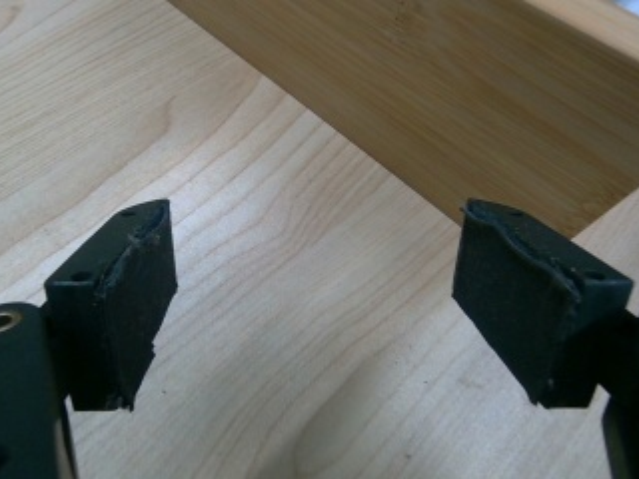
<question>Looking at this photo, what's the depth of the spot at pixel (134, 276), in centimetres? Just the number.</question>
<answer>8</answer>
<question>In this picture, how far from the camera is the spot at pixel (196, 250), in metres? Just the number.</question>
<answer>0.14</answer>
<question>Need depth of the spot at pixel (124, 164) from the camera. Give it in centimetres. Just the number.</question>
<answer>15</answer>
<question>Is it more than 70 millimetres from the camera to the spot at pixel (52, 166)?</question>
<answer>Yes</answer>
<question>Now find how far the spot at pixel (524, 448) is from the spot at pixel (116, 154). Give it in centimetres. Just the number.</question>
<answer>16</answer>
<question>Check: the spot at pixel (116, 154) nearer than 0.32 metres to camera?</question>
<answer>Yes</answer>
